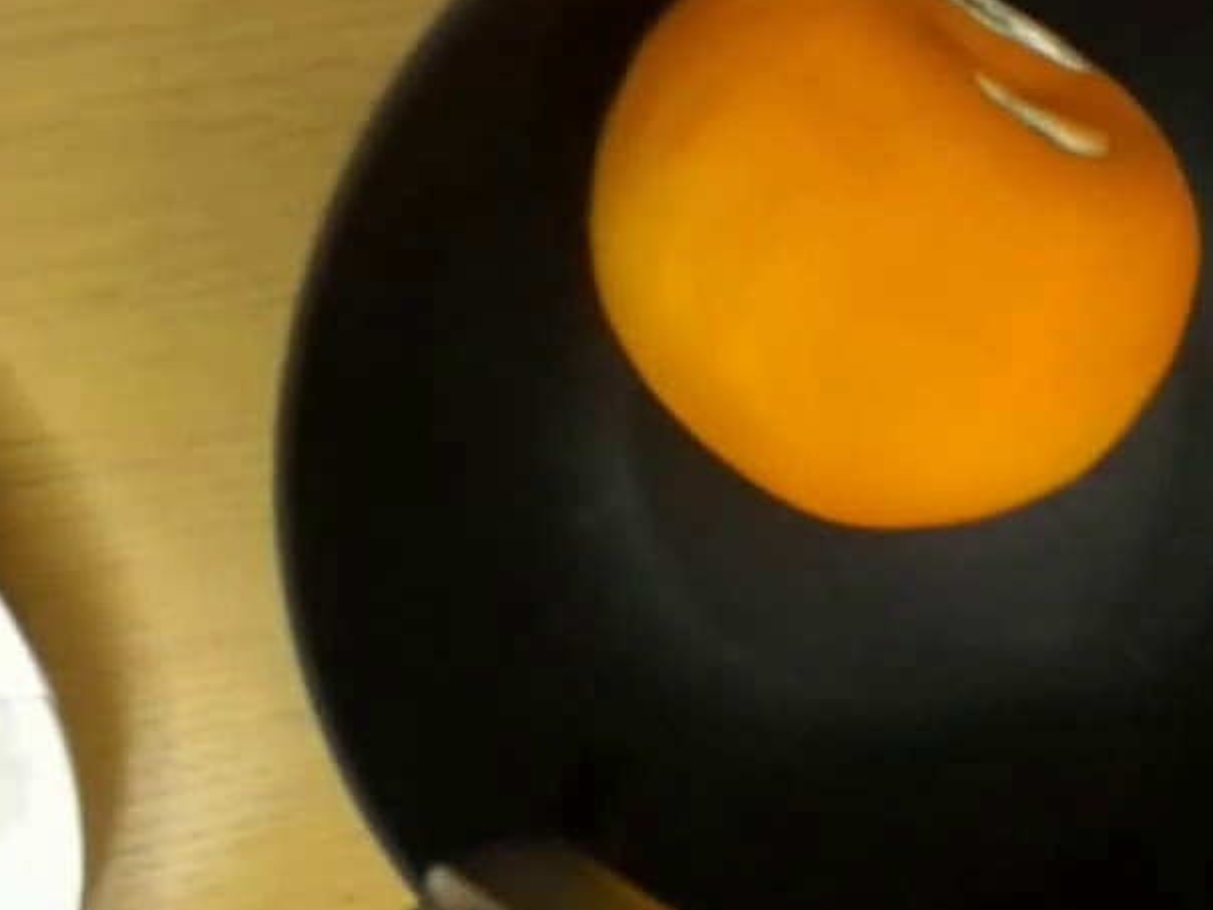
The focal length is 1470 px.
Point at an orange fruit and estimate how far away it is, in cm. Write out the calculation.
Location: (896, 248)
Endpoints: (624, 80), (1135, 415)
Apparent size = sqrt((1135 - 624)**2 + (415 - 80)**2) = 611 px
Physical size ~ 7.8 cm
Depth = focal length * physical size / apparent size = 1470 * 7.8 / 611 = 18.8 cm
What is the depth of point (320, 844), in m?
0.280
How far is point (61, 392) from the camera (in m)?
0.231
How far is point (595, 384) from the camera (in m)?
0.231
